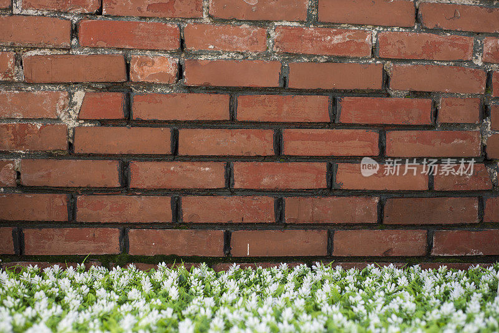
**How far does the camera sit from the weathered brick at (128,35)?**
Looks like 887 millimetres.

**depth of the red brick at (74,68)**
886 millimetres.

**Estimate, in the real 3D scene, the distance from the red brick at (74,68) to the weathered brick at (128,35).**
~134 millimetres

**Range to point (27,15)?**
Somewhere near 873 millimetres.

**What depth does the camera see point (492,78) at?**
Depth: 927 millimetres.

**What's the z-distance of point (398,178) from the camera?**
That's 929 millimetres.

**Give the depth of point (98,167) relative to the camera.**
Roughly 901 millimetres from the viewpoint.

